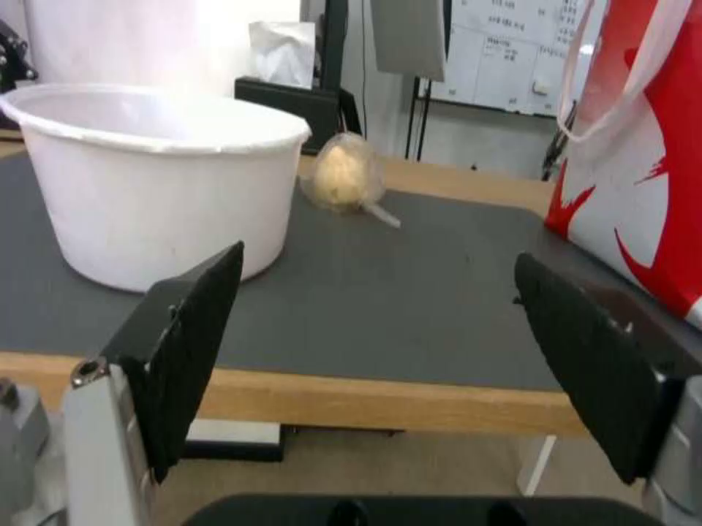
the spot at pixel (540, 315) / the bowl located at (161, 196) distance = 22 centimetres
farther of the spot at pixel (613, 136) and the bowl located at (161, 196) = The spot at pixel (613, 136)
the spot at pixel (529, 72) / the spot at pixel (40, 48) distance = 326 centimetres
